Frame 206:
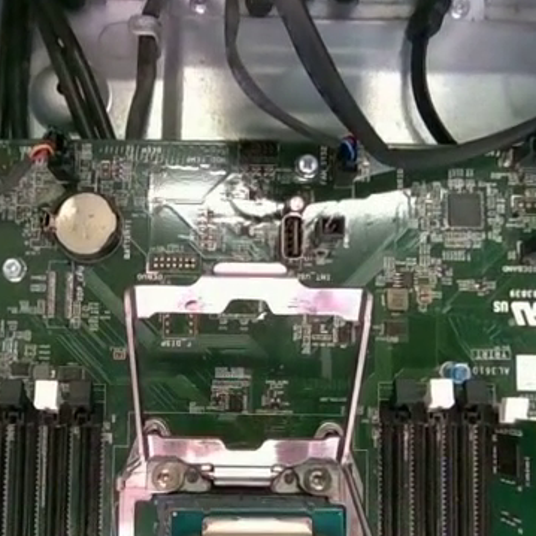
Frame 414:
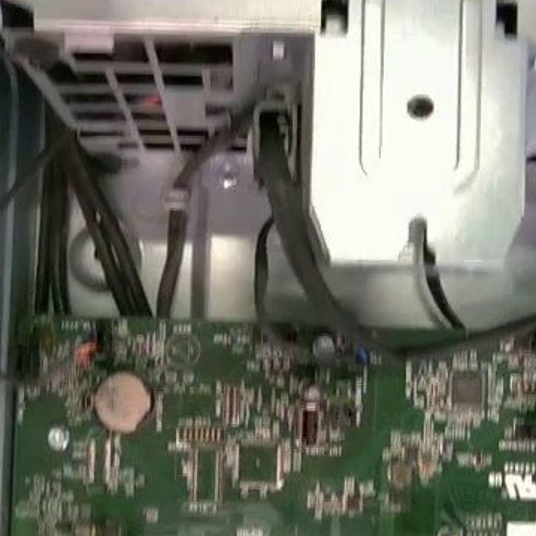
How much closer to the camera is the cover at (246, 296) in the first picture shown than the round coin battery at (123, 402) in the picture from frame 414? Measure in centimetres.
6.3 centimeters

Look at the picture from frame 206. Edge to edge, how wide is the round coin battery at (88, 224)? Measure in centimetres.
2.2 centimeters

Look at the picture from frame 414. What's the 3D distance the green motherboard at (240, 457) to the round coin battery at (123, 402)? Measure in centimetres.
4.6 centimeters

